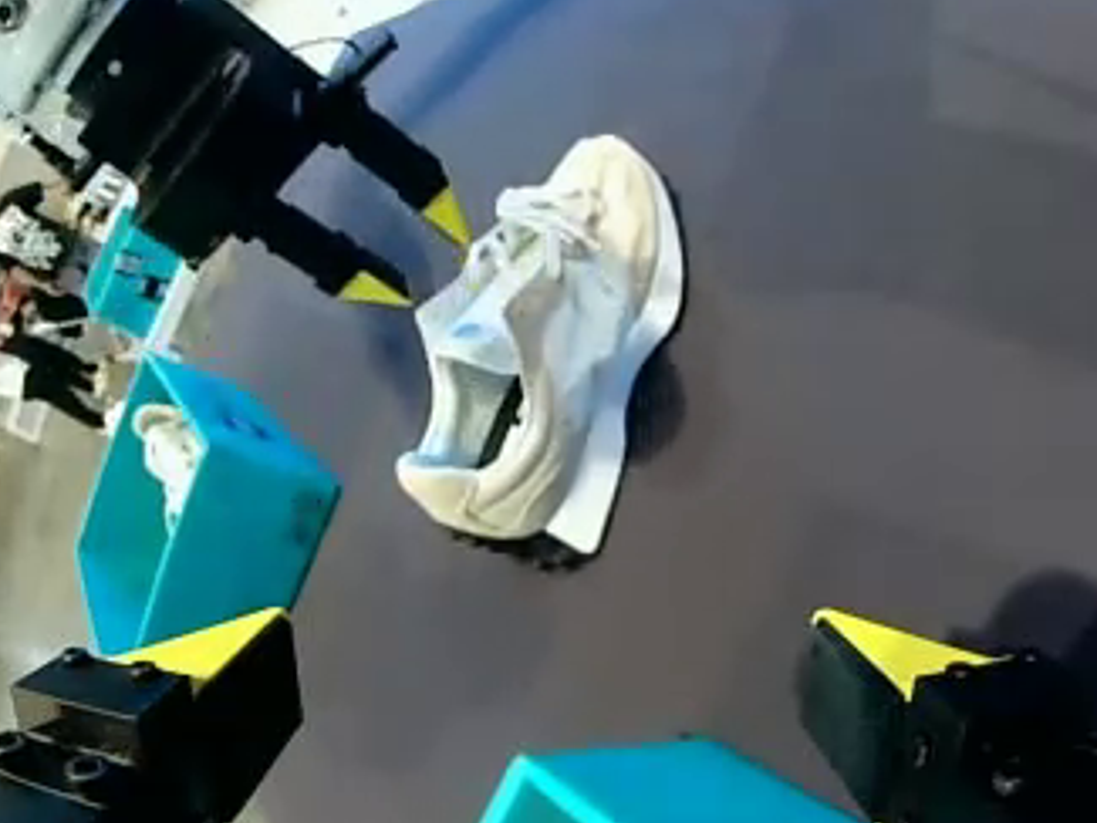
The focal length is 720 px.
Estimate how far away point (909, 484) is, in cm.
31.4
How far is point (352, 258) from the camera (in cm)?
32.9
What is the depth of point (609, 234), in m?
0.433
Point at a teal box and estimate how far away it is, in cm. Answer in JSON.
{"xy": [160, 581], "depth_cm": 52.5}
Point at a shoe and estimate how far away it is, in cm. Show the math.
Location: (565, 301)
Edges: (434, 299), (638, 369)
Size in the image = √((638 − 434)² + (369 − 299)²) = 216 px
Physical size ≈ 13.0 cm
Distance = focal length × physical size ÷ size in the image = 720 × 13.0 ÷ 216 = 43.3 cm
